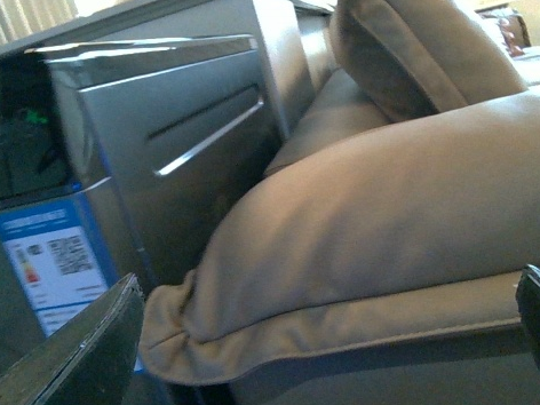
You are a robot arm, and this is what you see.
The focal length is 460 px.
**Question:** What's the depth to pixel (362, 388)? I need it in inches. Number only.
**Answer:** 12.9

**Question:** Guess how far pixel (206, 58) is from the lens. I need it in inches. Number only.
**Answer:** 19.7

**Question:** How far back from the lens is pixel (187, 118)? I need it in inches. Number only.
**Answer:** 17.4

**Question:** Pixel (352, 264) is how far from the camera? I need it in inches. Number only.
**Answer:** 11.5

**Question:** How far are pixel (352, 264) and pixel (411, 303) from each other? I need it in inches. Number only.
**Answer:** 1.7

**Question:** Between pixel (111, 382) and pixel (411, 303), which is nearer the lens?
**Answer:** pixel (111, 382)

